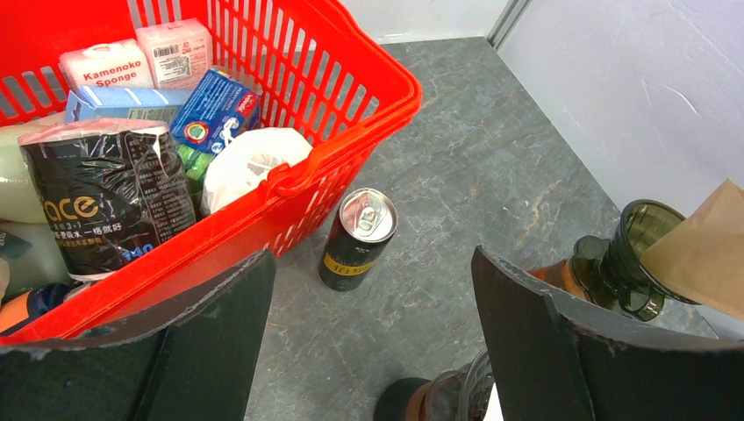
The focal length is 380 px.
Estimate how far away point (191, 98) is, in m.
0.384
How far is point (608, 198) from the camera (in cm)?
67.9
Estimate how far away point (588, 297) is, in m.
0.384
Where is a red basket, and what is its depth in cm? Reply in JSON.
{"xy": [324, 65], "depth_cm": 36.0}
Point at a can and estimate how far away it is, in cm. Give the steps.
Position in the image: (365, 223)
Edge pixels: (331, 228), (381, 253)
Size in the image = sqrt((381 - 331)^2 + (253 - 228)^2) = 56 px
Real size: about 5.0 cm
Depth = focal length * real size / size in the image = 380 * 5.0 / 56 = 33.9 cm
